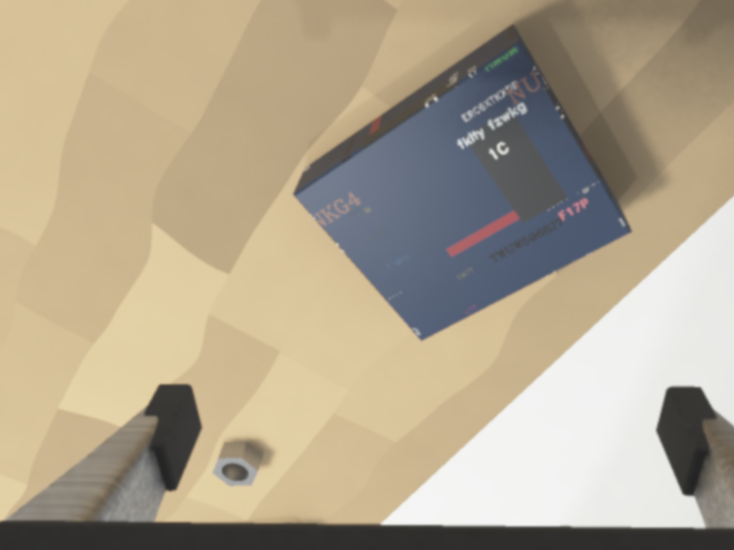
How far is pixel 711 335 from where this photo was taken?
0.805 ft

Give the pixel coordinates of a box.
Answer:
(464, 189)

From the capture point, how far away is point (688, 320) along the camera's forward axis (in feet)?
0.796

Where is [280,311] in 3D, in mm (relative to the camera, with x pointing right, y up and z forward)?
(-34, -15, 261)

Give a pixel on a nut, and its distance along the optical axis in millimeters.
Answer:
(238,470), 311 millimeters

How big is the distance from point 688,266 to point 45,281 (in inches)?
9.73

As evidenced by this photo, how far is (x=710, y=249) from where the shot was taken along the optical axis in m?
0.225

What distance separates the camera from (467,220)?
0.671ft

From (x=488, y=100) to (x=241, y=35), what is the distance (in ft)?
0.261

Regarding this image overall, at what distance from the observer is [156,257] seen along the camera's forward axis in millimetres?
252

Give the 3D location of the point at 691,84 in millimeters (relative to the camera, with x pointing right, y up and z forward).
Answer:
(100, 59, 195)

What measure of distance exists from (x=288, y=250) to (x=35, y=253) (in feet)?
0.324

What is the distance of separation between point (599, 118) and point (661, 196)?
0.122ft

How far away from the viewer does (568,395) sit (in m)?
0.270

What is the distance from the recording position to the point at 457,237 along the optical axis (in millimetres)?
208

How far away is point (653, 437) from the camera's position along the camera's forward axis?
278mm
